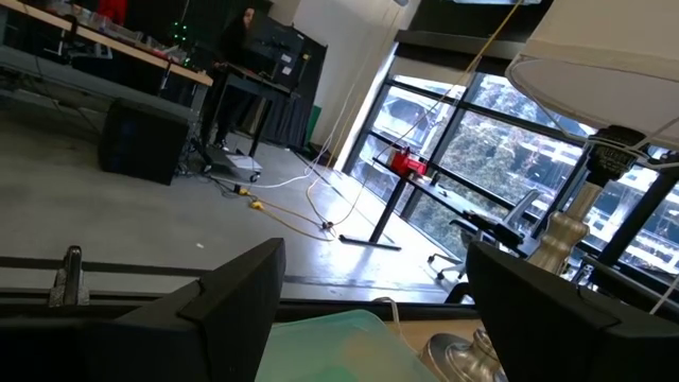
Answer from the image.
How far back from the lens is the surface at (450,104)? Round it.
about 414 cm
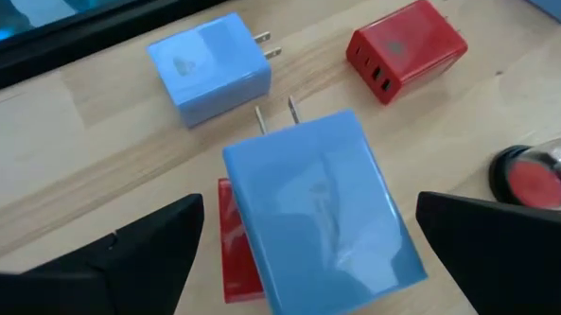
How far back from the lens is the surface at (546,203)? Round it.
about 17 cm
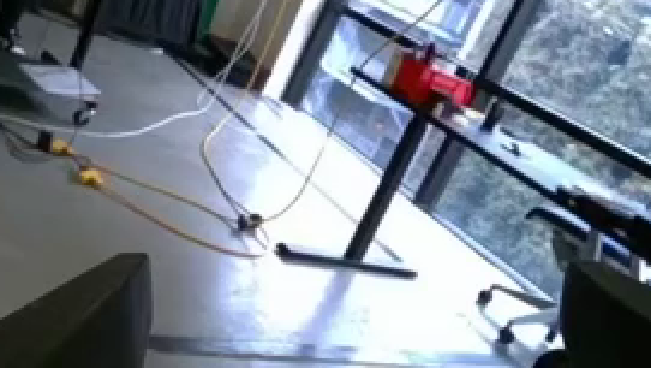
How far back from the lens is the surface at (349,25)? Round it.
about 484 cm
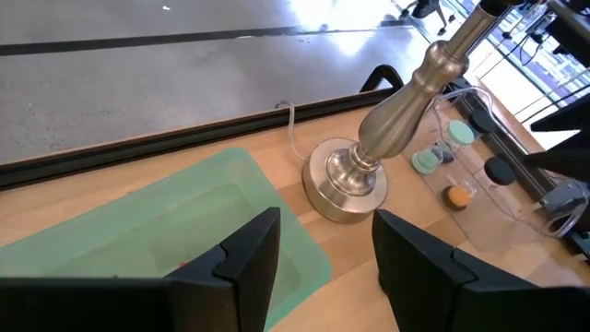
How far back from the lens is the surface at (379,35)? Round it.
about 248 cm
